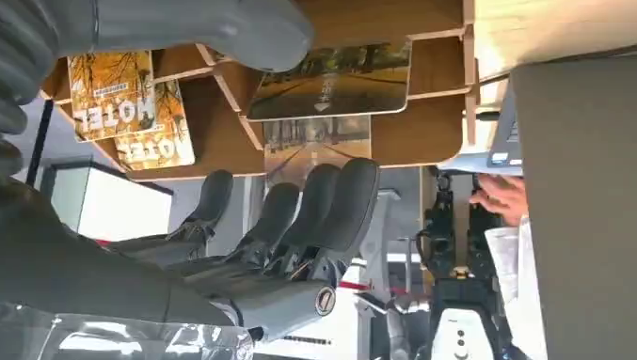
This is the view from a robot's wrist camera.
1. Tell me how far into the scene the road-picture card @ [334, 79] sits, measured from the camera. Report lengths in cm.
14.2 centimetres.
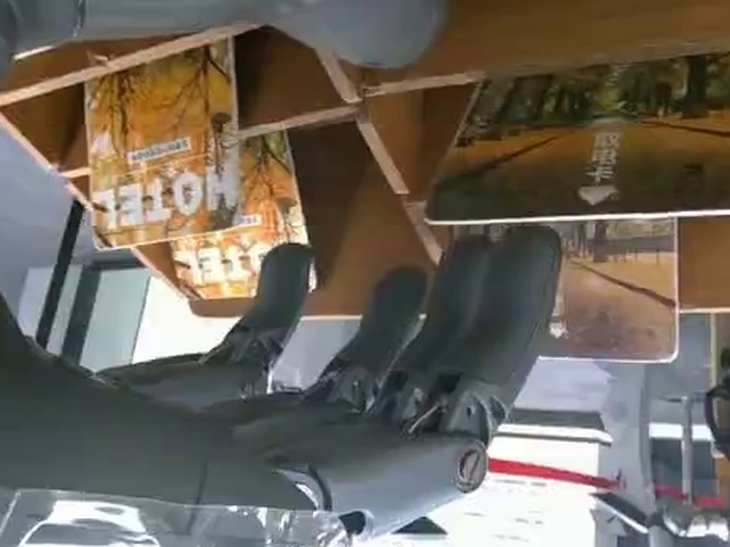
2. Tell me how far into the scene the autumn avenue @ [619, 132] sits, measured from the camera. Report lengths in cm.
10.4 centimetres.
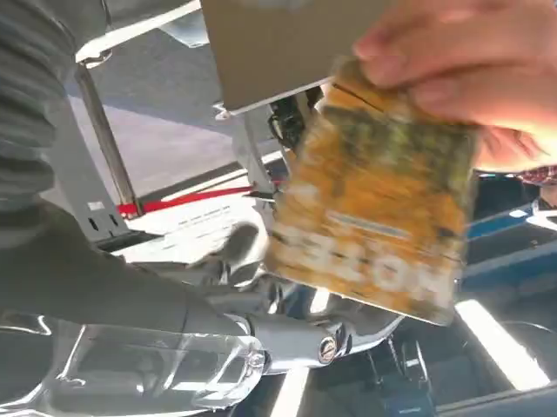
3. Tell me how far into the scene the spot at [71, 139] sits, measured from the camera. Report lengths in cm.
136.5 centimetres.
